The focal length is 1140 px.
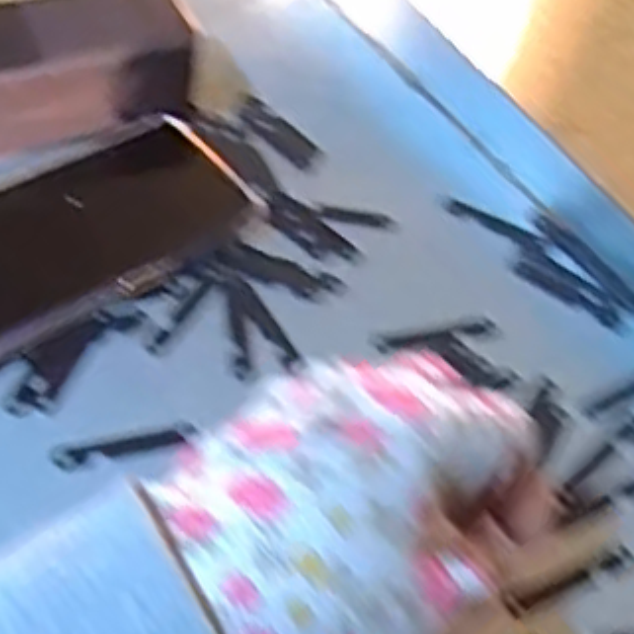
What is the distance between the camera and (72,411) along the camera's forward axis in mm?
421

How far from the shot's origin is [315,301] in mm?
472

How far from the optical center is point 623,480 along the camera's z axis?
43.7 cm

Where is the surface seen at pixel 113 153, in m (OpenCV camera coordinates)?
(-0.091, -0.073, 0.501)

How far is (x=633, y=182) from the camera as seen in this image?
152.0 centimetres

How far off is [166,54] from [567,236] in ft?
0.64

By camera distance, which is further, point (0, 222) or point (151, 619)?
point (0, 222)

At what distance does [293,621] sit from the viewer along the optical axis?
10.99 inches

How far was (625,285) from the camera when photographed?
19.66 inches

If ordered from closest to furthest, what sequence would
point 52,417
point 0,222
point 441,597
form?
point 441,597, point 52,417, point 0,222

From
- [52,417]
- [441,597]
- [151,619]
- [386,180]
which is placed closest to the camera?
[151,619]

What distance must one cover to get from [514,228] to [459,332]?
7.1cm

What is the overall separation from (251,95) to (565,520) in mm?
246

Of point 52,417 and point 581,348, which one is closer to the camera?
point 52,417

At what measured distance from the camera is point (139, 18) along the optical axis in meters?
0.47

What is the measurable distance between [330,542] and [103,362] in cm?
17.8

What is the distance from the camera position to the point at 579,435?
1.462 ft

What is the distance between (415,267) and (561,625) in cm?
15.6

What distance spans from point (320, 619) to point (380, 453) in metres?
0.04

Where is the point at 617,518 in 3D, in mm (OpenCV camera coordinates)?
(105, 69, 427)

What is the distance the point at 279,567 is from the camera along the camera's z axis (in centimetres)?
27.9

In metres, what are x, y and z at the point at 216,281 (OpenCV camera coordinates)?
(-0.042, -0.015, 0.469)
